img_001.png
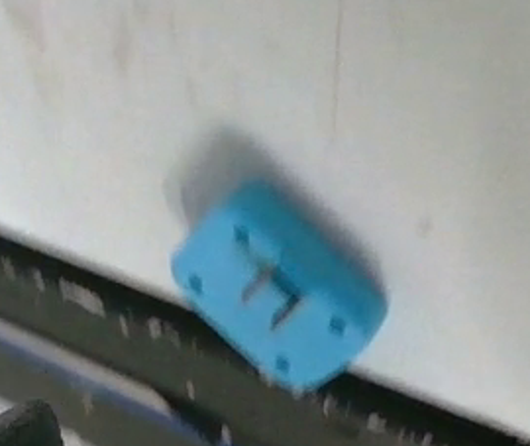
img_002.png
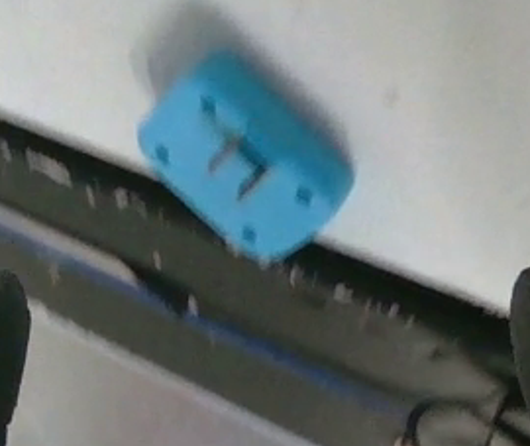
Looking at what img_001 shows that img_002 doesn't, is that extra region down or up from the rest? Up.
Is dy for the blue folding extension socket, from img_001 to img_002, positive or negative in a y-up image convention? Positive.
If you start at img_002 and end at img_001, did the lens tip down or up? Up.
